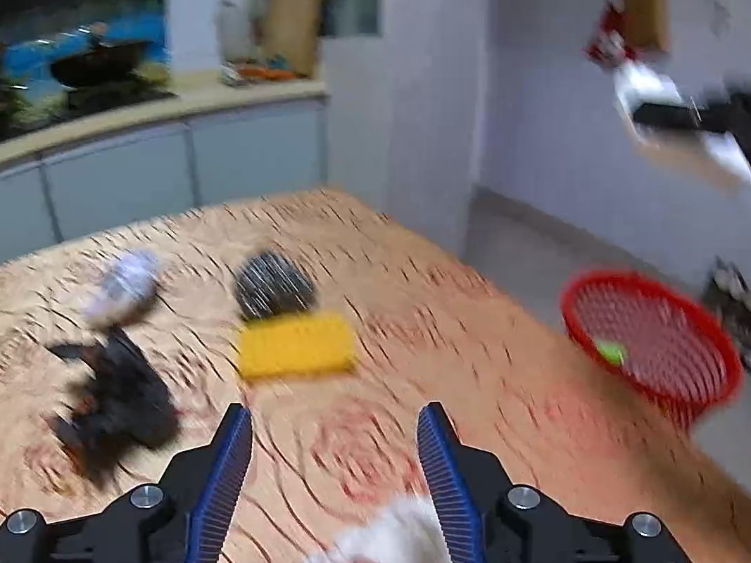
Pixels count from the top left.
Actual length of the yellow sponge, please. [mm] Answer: Approximately 78 mm
